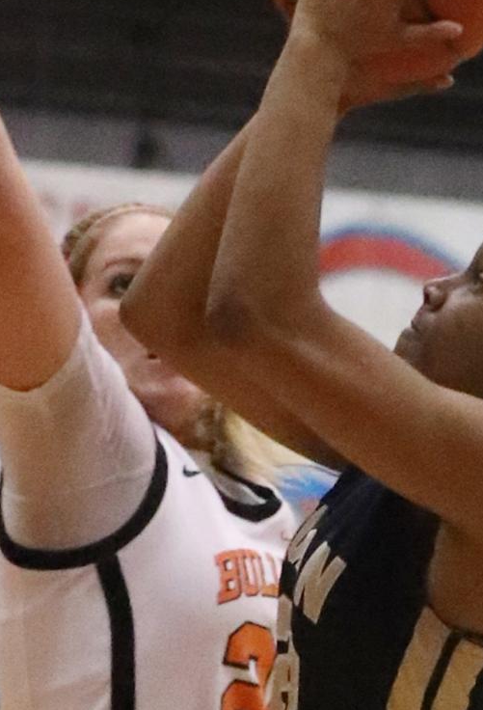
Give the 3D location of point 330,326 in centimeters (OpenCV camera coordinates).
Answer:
(9, -3, 395)

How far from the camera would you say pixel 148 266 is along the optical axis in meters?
4.80

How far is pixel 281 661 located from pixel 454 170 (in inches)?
510

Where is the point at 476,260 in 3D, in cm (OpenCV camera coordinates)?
(25, -10, 429)

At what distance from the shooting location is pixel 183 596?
15.9ft

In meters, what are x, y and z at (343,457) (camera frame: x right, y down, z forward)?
(0.12, 0.12, 4.63)

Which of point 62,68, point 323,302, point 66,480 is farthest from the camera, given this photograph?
point 62,68

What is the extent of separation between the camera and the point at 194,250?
15.4 ft

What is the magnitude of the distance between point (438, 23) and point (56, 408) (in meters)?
0.73

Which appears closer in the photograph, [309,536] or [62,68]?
[309,536]

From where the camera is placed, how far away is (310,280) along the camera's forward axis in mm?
3978

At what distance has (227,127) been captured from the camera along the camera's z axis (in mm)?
17114

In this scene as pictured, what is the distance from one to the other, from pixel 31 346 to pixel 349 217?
11171 mm

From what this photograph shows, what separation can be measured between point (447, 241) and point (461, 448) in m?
11.9

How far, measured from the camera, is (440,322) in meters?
4.26

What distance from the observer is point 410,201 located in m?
15.8

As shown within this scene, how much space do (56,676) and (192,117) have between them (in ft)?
40.5

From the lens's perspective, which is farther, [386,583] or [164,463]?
[164,463]

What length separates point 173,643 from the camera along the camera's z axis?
4810 mm

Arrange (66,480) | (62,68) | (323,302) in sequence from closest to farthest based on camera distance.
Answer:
(323,302), (66,480), (62,68)

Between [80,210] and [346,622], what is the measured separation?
10506mm

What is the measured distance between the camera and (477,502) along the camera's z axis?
389cm
